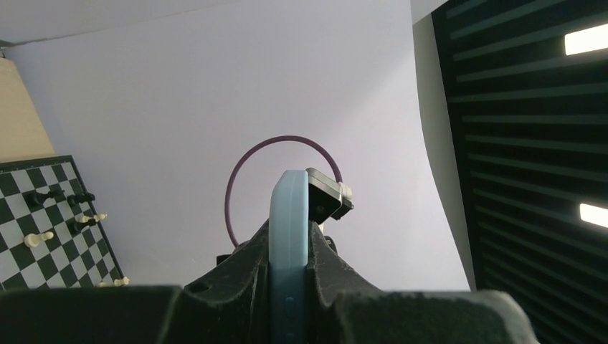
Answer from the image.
Q1. Depth of the spot at column 289, row 79 from the viewer?
A1. 0.79m.

Q2. Tell me the distance from the viewpoint to the spot at column 393, row 60.
A2. 0.85m.

Q3. Compare the depth of the spot at column 505, row 197 and the spot at column 590, row 78; which is closer to the camera?
A3. The spot at column 590, row 78.

Q4. How much more distant from the viewpoint is the spot at column 564, row 287 than the spot at column 203, row 34?
A4. 1.38m.

Q5. Give me the range from the camera to the spot at column 550, row 171.
A5. 1.88m.

Q6. I'm wondering how far the spot at column 550, row 171 is from the spot at column 289, row 79.
A6. 1.90m.

